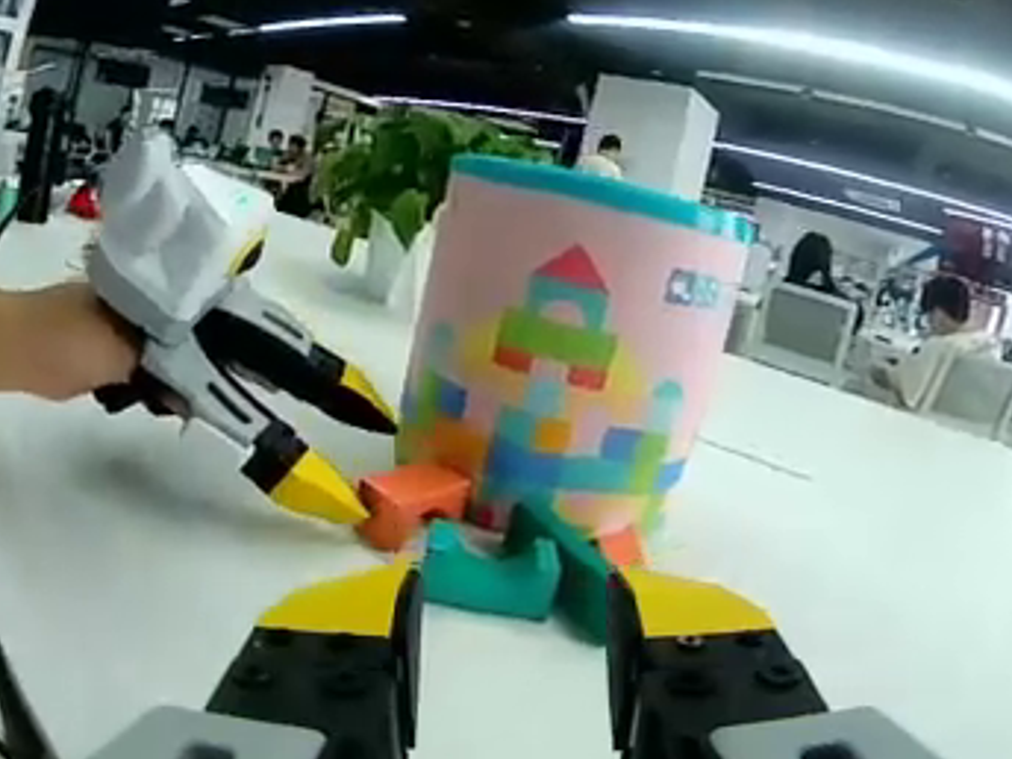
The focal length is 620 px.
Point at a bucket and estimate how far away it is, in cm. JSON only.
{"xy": [581, 289], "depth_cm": 30.9}
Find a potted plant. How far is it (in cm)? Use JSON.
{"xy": [386, 180], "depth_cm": 78.9}
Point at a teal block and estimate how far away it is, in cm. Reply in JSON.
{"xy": [516, 583], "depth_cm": 25.3}
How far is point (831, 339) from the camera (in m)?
2.423
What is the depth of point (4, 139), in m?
1.616
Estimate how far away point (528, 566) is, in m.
0.260
